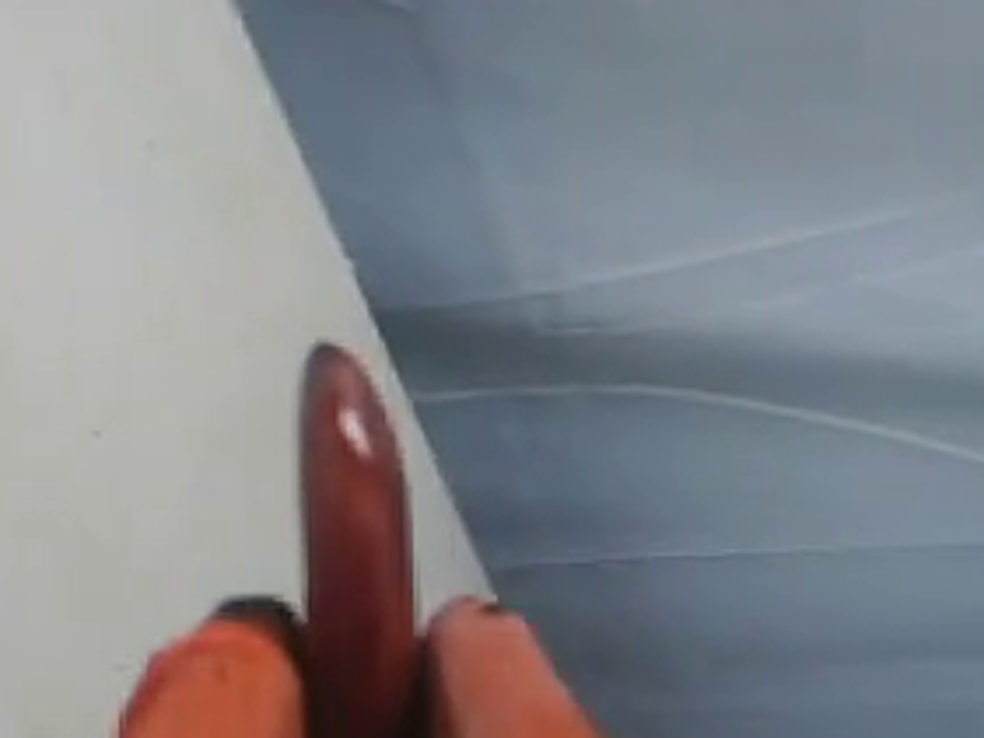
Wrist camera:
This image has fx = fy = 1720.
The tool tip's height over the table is four inches.
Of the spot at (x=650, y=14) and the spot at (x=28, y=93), the spot at (x=28, y=93) is lower.
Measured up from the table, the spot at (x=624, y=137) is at three inches.
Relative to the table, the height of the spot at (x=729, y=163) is five inches.
